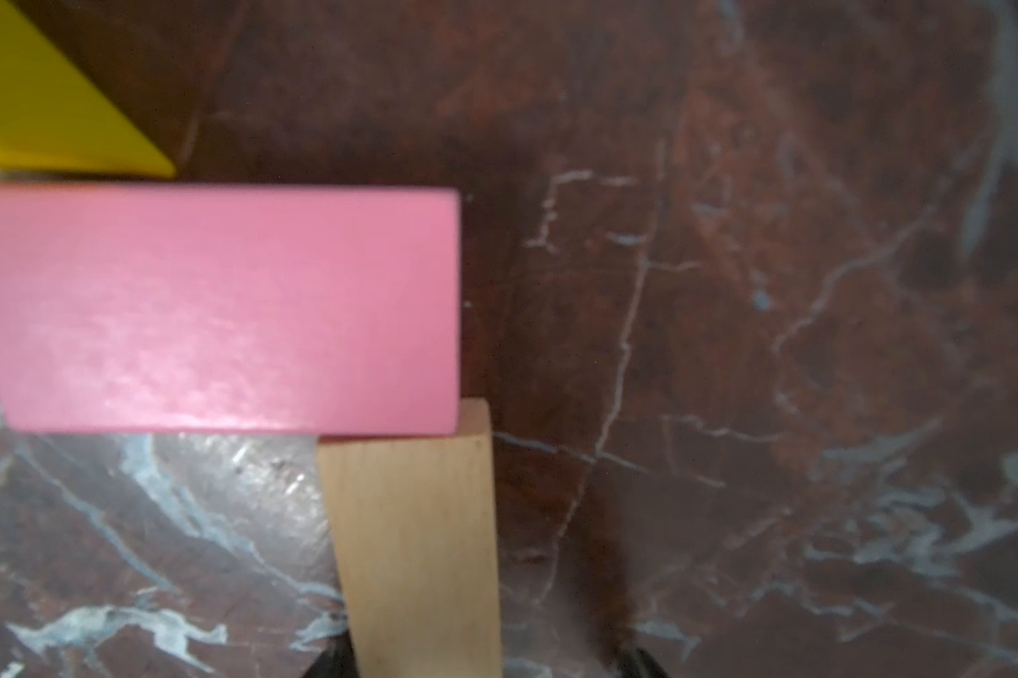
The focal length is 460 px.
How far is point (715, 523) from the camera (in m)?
0.09
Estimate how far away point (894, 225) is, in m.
0.07
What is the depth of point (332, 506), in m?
0.07
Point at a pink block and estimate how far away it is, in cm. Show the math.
Pixel: (164, 308)
Edges: (191, 430), (193, 186)
Size in pixels = √((193 − 191)² + (430 − 186)²) = 244 px
Actual size ≈ 2.8 cm
Distance from the camera = focal length × actual size ÷ size in pixels = 460 × 2.8 ÷ 244 = 5.3 cm
